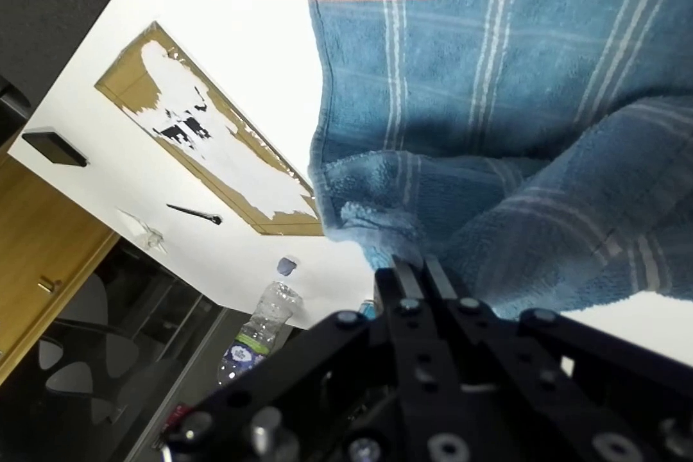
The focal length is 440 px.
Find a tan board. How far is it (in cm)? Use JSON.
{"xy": [198, 127], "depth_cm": 47.8}
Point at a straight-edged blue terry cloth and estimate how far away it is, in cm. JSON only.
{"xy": [529, 149], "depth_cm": 27.1}
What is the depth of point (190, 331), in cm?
404.9
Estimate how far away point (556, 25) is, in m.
0.209
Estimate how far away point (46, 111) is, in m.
0.693
